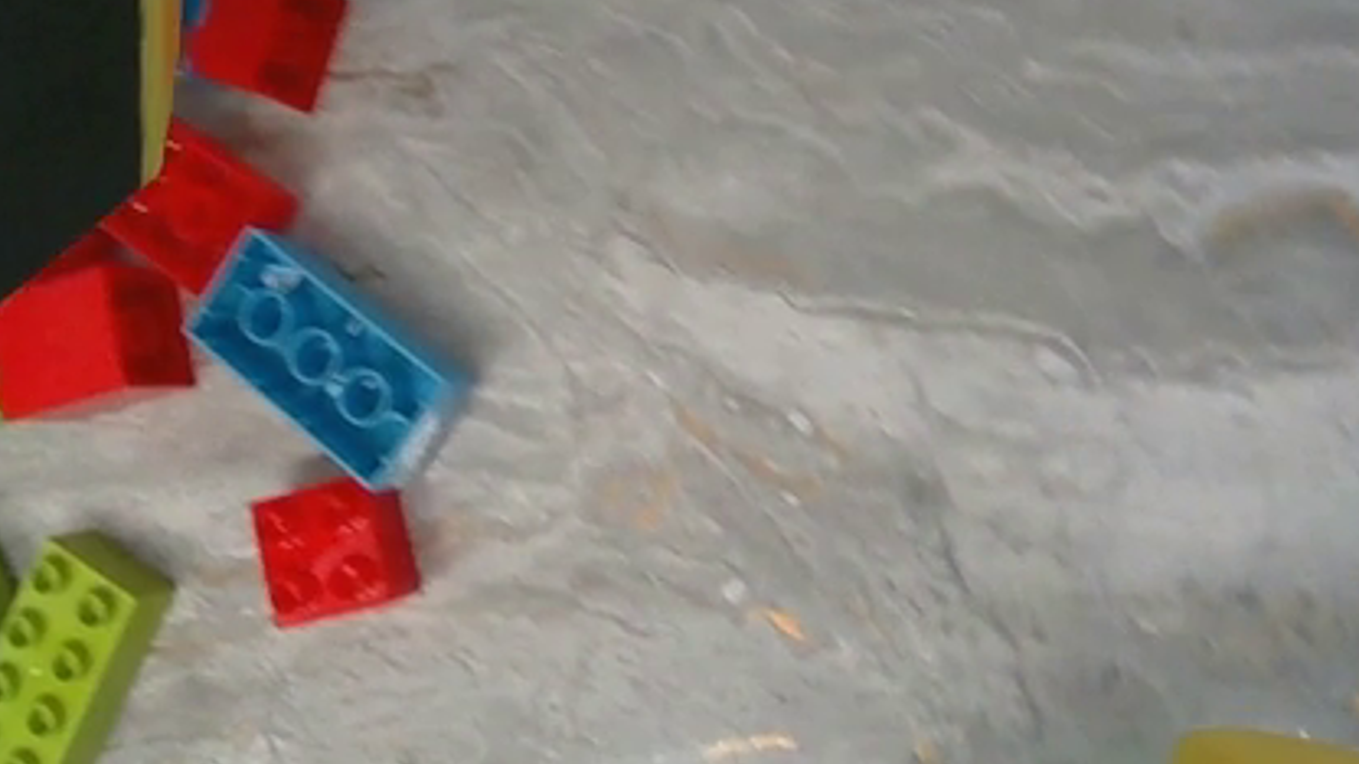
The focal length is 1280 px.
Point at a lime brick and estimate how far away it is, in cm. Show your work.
Location: (89, 612)
Opposite edges: (0, 640), (121, 695)
Size in pixels = √((121 − 0)² + (695 − 640)²) = 133 px
Real size ≈ 3.4 cm
Distance from the camera = focal length × real size / size in pixels = 1280 × 3.4 / 133 = 32.7 cm
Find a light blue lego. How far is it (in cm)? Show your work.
Location: (285, 321)
Opposite edges: (219, 277), (436, 445)
Size in pixels = √((436 − 219)² + (445 − 277)²) = 274 px
Real size ≈ 6.8 cm
Distance from the camera = focal length × real size / size in pixels = 1280 × 6.8 / 274 = 31.8 cm
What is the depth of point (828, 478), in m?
0.284
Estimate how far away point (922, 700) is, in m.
0.275
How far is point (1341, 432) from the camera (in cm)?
25.3
